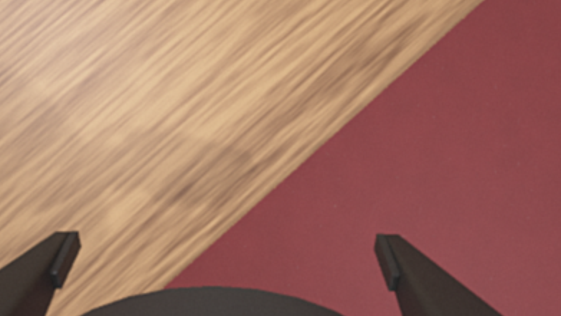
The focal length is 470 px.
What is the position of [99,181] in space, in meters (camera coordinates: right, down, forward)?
(-0.069, 0.009, 0.174)

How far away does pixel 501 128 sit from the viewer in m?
1.108

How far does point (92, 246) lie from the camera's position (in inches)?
6.76

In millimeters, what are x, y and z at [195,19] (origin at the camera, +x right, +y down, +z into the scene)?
(-33, -53, 181)

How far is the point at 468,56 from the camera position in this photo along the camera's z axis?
112.1 cm

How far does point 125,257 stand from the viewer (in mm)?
172

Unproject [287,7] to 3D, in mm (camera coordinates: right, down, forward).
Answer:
(2, -57, 183)

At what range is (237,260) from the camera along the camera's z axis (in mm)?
1058

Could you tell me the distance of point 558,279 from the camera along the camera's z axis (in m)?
1.082

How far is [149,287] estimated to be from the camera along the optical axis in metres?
0.171

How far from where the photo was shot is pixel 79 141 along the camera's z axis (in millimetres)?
175

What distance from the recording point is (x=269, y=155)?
0.177 metres
